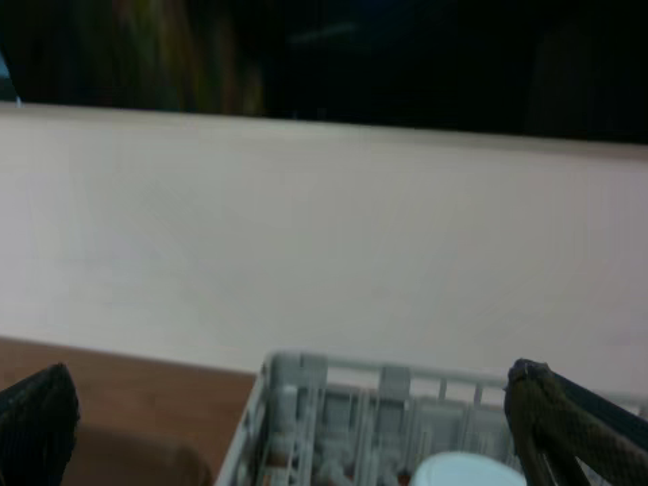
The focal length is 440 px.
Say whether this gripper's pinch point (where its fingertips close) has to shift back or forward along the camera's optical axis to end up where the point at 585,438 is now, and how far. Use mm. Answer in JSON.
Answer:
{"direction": "back", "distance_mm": 20}

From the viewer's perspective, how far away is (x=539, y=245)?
618 millimetres

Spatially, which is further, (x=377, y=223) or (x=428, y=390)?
(x=377, y=223)

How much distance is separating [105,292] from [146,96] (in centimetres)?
31.0

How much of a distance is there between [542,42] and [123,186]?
61.7 centimetres

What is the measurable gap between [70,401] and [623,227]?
27.04 inches

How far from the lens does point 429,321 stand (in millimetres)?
638

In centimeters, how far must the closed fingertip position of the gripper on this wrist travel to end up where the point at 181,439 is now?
45.6

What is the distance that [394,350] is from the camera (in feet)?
2.121

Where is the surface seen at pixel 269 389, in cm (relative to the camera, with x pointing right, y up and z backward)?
(-6.1, -16.2, -48.0)

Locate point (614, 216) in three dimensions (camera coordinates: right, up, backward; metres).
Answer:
(0.379, 0.035, -0.609)

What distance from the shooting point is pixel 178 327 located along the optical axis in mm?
656

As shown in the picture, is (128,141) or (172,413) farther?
(128,141)

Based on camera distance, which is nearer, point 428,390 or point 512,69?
point 428,390

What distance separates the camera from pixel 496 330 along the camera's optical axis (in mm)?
637

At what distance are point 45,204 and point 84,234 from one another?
78mm

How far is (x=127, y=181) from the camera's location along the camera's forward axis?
0.626 metres

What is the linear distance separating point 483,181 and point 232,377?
1.473ft

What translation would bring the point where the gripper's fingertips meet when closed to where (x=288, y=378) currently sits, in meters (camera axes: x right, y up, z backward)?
(-0.033, -0.125, -0.419)

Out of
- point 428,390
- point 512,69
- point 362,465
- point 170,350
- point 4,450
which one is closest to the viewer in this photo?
point 4,450

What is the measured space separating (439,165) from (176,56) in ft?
1.366

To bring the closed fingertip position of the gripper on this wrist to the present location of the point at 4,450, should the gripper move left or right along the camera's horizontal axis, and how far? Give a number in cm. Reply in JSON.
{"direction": "left", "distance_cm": 4.6}

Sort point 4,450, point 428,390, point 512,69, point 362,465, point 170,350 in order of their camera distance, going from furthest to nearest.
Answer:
point 170,350 > point 512,69 > point 428,390 > point 362,465 > point 4,450

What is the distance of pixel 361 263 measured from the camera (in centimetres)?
63.0

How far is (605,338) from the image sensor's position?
634 mm

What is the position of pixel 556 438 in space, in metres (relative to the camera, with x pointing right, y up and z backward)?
(0.040, -0.034, -0.080)

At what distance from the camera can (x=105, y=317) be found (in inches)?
25.93
